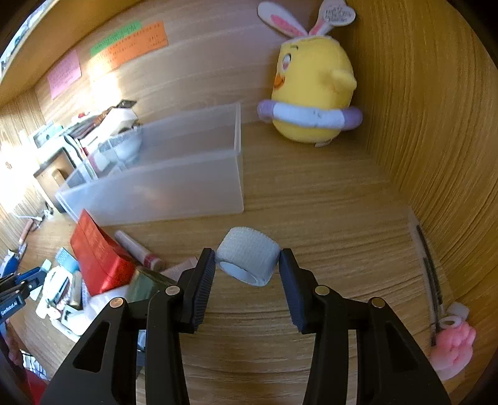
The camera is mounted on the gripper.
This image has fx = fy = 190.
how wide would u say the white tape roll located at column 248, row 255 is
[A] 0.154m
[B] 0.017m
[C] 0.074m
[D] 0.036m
D
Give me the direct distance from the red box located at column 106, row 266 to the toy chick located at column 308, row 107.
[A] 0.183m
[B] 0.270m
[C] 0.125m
B
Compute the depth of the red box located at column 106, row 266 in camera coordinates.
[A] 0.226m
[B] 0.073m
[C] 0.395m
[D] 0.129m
D
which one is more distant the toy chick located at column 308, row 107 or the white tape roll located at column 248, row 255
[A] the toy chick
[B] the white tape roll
A
